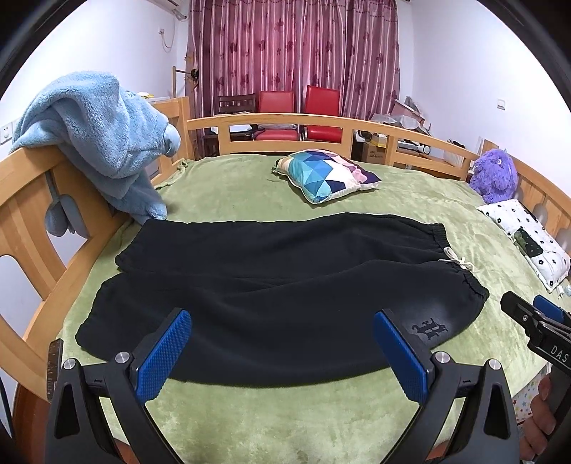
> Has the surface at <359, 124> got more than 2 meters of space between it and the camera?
no
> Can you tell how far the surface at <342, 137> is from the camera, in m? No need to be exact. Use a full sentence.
In camera coordinates, the surface at <342, 137> has a depth of 1.03 meters.
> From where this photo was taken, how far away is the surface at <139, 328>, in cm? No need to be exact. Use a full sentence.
From the viewpoint of this photo, the surface at <139, 328> is 31 centimeters away.
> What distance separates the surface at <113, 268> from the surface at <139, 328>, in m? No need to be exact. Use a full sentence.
The 3D distance between the surface at <113, 268> and the surface at <139, 328> comes to 0.25 meters.
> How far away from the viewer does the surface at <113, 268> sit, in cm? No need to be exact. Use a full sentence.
Seen from the camera, the surface at <113, 268> lies at a depth of 45 centimeters.
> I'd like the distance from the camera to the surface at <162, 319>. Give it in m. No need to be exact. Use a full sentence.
The z-distance from the camera to the surface at <162, 319> is 0.34 meters.
